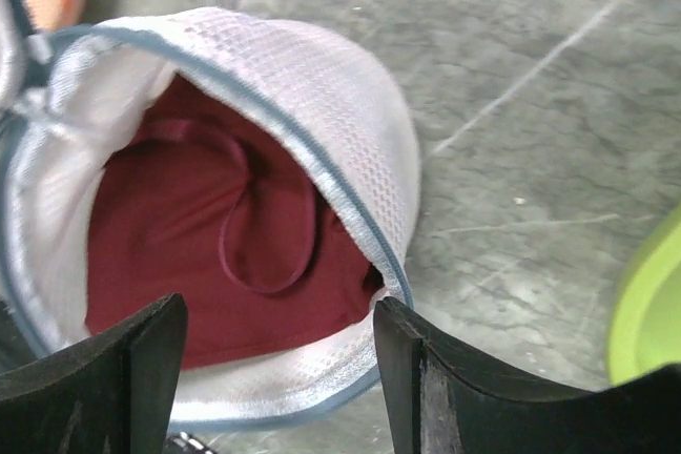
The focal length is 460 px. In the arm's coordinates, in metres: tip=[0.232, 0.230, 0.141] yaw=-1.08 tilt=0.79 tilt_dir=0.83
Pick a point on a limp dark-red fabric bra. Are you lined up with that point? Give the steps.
Limp dark-red fabric bra: at (181, 264)
Spot straight below the gripper: (322, 278)
Gap right in the image ~ -0.067 m
Gap up in the image ~ 0.003 m
Image right, in the arm's axes = (cos(yaw), sin(yaw)) = (cos(-1.08), sin(-1.08)) = (0.471, -0.882)
Image up, in the arm's axes = (-sin(yaw), cos(yaw)) = (0.882, 0.471)
Move = gap right * image right + gap up * image up = -0.067 * (0.471, -0.882) + 0.003 * (0.882, 0.471) = (-0.029, 0.061) m
Goal = tip + move = (0.232, 0.230) + (-0.029, 0.061) = (0.203, 0.291) m
Distance to move = sqrt((-0.029)**2 + 0.061**2) = 0.068 m
Lined up (within 0.02 m)? 0.068 >= 0.02, so no
